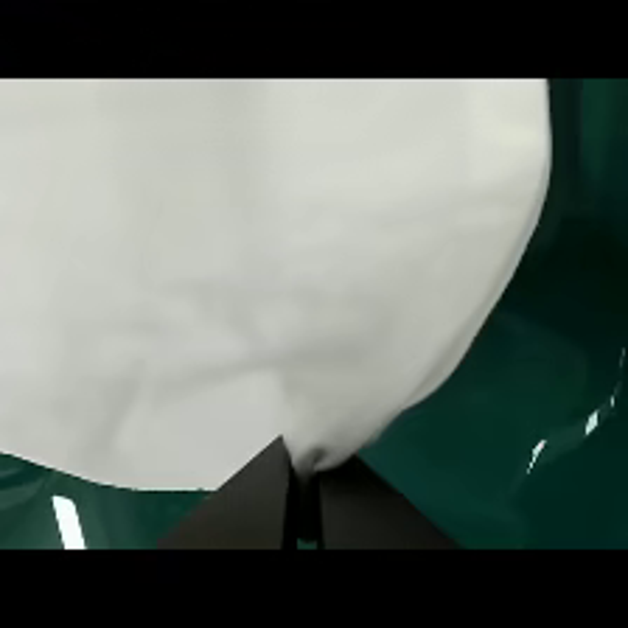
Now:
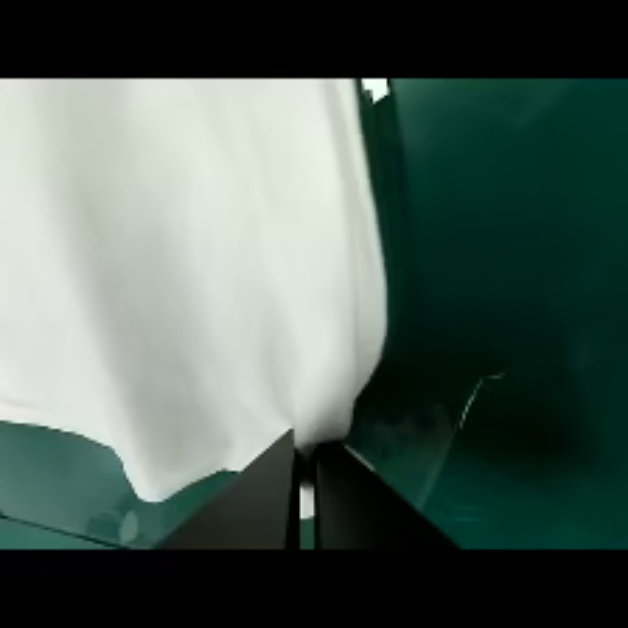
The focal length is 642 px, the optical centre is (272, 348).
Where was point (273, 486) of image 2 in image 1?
on the gripper
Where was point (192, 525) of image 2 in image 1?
on the gripper
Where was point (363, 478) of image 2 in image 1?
on the gripper
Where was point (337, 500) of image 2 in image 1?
on the gripper
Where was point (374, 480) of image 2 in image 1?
on the gripper
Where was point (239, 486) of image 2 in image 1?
on the gripper
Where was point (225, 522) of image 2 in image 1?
on the gripper
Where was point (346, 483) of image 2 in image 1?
on the gripper
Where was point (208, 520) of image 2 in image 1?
on the gripper
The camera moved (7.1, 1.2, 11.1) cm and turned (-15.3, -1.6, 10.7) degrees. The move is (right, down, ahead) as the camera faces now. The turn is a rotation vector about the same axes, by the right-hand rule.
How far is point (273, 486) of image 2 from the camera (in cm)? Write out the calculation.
Same point in image 1: it moves with the camera, so can't triangulate
Estimated depth ≈ 12.8 cm
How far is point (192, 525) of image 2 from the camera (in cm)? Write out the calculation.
Same point in image 1: it moves with the camera, so can't triangulate
Estimated depth ≈ 11.2 cm
